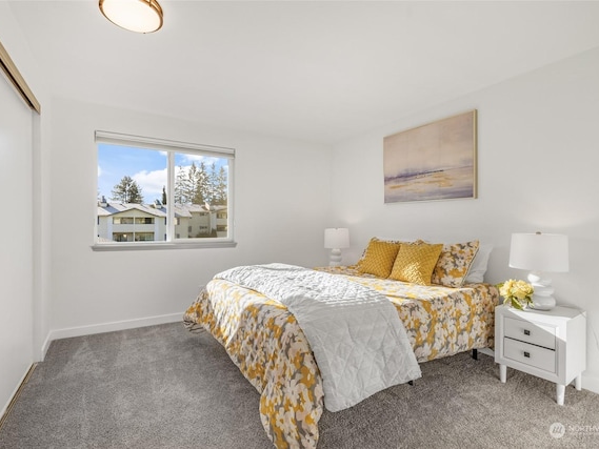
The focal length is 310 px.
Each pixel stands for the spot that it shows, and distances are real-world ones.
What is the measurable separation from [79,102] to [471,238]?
4.13 m

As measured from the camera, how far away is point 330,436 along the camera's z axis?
66.7 inches

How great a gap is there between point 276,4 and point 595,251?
2.71 meters

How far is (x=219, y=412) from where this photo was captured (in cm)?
190

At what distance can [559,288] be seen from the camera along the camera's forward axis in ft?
8.04

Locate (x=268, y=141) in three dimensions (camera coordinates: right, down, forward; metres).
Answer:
(-0.43, -1.15, 4.32)

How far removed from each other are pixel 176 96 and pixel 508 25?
2720 mm

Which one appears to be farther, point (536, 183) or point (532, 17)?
point (536, 183)

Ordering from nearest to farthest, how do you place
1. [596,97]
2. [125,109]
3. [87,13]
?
[87,13], [596,97], [125,109]

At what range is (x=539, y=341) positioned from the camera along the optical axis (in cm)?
217

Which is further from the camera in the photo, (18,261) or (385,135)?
(385,135)

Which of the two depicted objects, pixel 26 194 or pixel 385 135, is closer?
pixel 26 194

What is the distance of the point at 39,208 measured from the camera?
2.51 m

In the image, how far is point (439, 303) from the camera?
2281 mm

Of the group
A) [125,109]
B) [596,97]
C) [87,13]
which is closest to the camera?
[87,13]

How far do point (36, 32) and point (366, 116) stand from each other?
3.01m

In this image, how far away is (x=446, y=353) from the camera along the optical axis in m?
2.28

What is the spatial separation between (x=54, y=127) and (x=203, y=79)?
5.42 ft

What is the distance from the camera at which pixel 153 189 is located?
11.9 ft

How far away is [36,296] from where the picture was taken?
2.51m

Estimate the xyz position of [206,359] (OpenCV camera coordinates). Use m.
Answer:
(-0.79, 1.14, 2.63)

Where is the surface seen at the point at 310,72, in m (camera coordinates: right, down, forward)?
(0.08, -1.26, 2.59)

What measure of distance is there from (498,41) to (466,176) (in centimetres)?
121
